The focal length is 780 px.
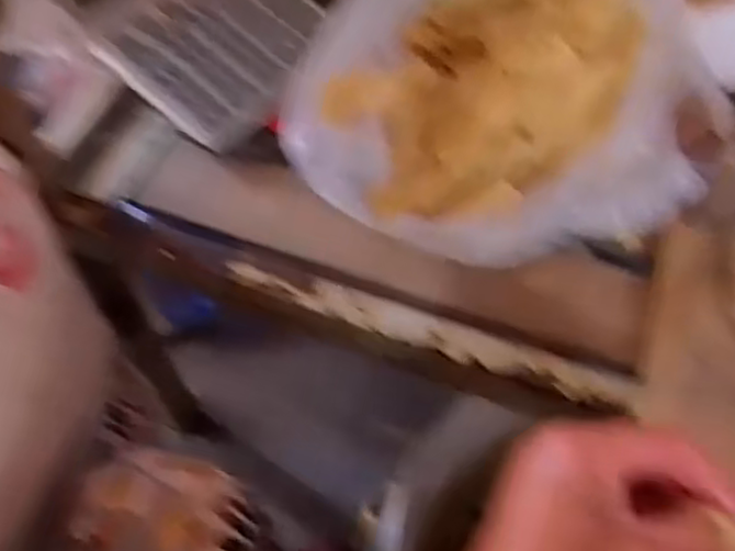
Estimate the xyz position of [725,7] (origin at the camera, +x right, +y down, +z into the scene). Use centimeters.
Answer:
(24.0, -17.8, 54.5)

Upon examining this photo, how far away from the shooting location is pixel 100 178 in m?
0.49

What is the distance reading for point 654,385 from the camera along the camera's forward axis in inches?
15.14

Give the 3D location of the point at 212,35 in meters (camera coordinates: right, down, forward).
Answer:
(-0.100, -0.152, 0.509)

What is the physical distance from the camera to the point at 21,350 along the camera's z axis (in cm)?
28.2

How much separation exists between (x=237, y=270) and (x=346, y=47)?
0.14m

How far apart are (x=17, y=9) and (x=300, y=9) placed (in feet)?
1.69

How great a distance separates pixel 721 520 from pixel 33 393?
25.8 centimetres

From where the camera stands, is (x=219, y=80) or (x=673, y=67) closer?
(x=673, y=67)

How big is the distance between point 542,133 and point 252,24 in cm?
20.3

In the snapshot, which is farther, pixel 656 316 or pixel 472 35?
pixel 472 35

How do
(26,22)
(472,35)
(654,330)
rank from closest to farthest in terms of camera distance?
1. (654,330)
2. (472,35)
3. (26,22)

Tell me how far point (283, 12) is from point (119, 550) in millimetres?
352

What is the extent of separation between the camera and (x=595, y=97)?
421mm

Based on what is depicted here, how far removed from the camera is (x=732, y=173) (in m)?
0.39

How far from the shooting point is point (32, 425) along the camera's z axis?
0.28 m

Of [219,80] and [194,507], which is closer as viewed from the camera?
[194,507]

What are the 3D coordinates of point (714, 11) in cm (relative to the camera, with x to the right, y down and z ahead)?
(23.2, -17.5, 54.3)

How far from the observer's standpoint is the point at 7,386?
266 millimetres

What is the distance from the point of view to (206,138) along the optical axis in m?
0.48

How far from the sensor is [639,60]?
0.42 metres

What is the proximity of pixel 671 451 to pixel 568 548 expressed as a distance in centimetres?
6.0

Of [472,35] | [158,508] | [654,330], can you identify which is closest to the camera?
[158,508]
